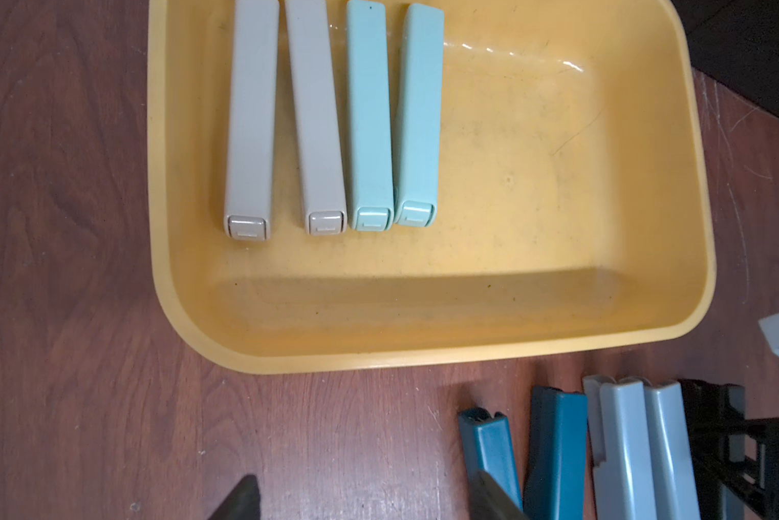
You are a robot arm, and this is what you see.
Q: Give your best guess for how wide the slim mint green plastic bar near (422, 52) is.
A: Roughly 3.0 cm.
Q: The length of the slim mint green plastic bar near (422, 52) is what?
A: Roughly 14.7 cm.
